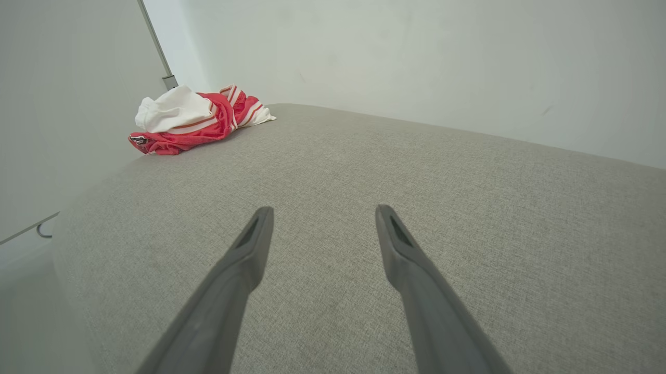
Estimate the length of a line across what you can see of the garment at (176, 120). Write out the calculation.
True size: about 22.0 cm
Edges: (129, 136), (249, 96)
Size in the image = sqrt((249 - 129)^2 + (136 - 96)^2) = 126 px
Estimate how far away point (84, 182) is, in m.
0.834
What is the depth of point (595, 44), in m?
0.347
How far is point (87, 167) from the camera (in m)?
0.835
